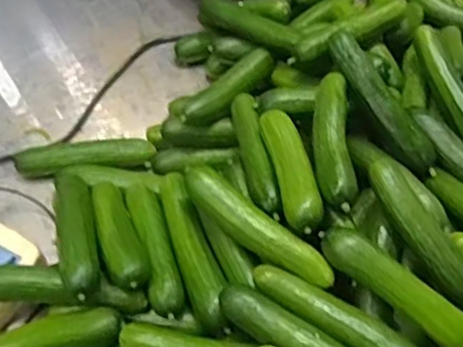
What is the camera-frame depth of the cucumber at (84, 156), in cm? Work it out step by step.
Edges: (14, 165), (156, 149)
Physical size parallel to the image plane ≈ 14.1 cm
Size in the image = √((156 - 14)² + (165 - 149)²) = 143 px
Focal length ≈ 630 px
Distance from the camera = focal length × physical size / size in the image = 630 × 14.1 / 143 = 62.1 cm
